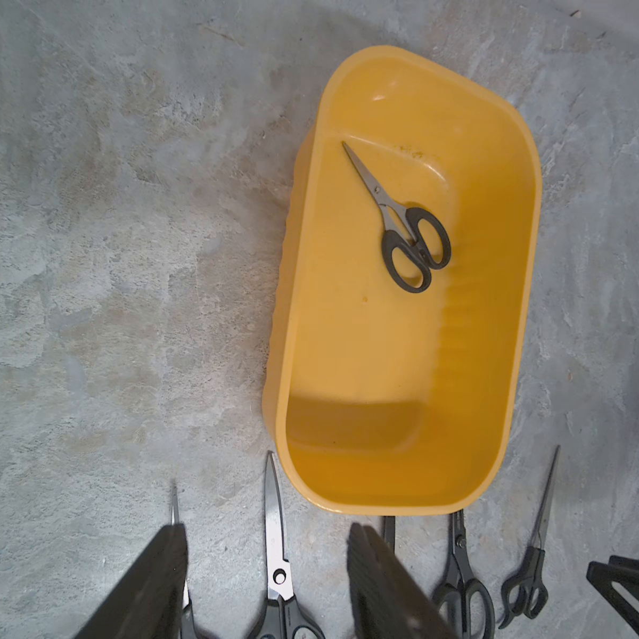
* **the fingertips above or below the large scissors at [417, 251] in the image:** below
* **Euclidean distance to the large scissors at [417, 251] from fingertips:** 9 inches
